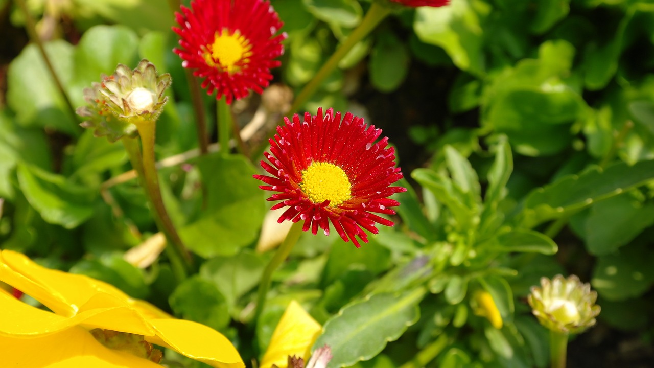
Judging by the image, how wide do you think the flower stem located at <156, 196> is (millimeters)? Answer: 3mm
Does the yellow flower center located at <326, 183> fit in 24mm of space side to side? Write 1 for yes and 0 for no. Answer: 1
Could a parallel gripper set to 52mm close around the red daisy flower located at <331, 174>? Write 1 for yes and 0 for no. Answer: 1
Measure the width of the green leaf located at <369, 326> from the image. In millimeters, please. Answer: 14mm
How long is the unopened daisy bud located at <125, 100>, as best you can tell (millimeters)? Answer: 22mm
